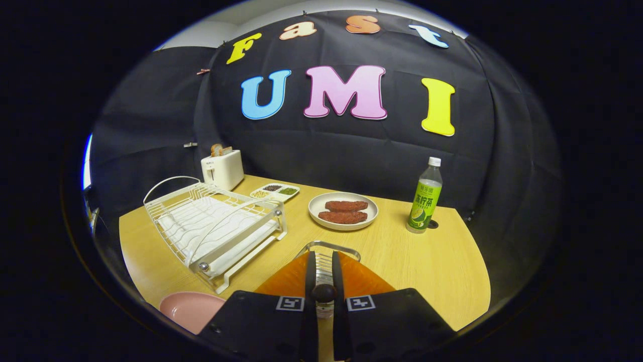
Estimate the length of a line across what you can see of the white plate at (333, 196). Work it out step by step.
Physical size ≈ 18.9 cm
Edge pixels: (309, 211), (378, 211)
Size in pixels = 378 - 309 = 69 px
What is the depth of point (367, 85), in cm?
49.8
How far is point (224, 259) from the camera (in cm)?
23.3
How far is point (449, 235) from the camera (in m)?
0.33
